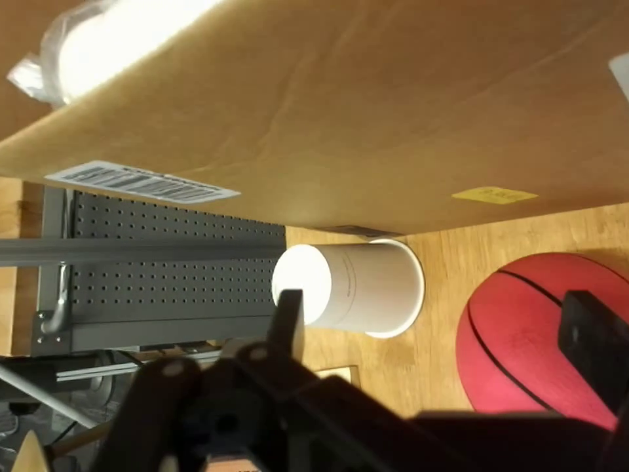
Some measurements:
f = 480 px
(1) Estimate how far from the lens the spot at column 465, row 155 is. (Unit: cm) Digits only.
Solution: 19.5
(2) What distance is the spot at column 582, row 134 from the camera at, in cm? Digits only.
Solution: 17.7
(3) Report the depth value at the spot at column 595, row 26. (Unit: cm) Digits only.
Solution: 10.7
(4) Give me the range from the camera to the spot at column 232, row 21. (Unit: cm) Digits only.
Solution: 10.6
